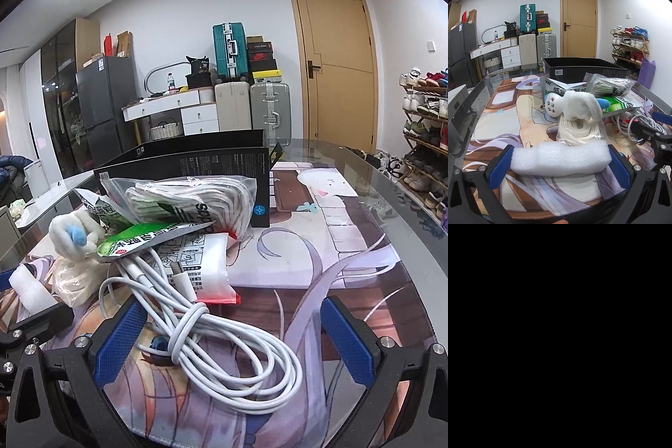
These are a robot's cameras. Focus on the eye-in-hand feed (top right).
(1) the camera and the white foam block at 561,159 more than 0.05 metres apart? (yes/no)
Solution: yes
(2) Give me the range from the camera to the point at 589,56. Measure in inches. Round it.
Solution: ~93 inches
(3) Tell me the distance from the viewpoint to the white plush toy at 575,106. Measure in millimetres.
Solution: ~115 millimetres
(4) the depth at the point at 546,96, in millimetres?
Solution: ~154 millimetres
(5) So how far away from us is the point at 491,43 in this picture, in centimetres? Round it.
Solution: ~128 centimetres
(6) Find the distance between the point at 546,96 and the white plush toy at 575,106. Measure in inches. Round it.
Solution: ~2 inches
